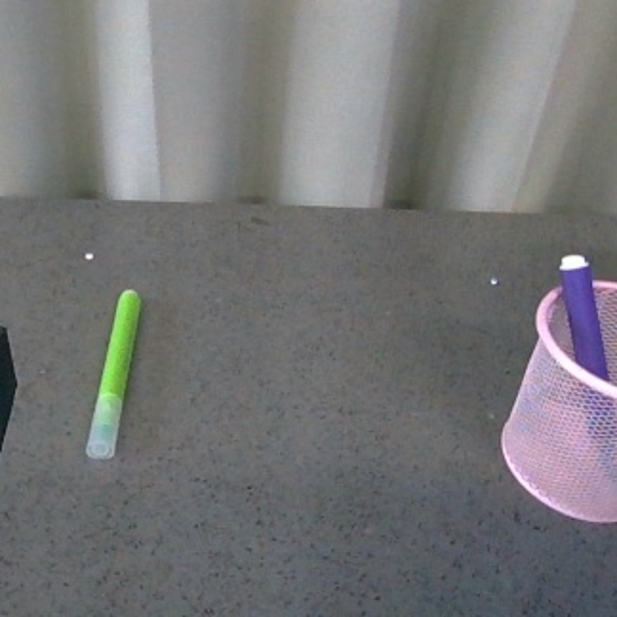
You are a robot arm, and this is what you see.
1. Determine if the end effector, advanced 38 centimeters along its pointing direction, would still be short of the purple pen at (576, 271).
No.
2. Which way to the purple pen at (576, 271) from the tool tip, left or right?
right
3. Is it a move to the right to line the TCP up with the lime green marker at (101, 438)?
No.
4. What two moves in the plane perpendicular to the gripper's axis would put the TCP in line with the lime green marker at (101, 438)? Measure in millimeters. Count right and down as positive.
(-87, 257)
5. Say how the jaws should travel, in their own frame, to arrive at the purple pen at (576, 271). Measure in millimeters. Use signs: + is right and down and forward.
(165, 160, 246)
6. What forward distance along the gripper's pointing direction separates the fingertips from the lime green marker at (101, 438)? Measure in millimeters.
223
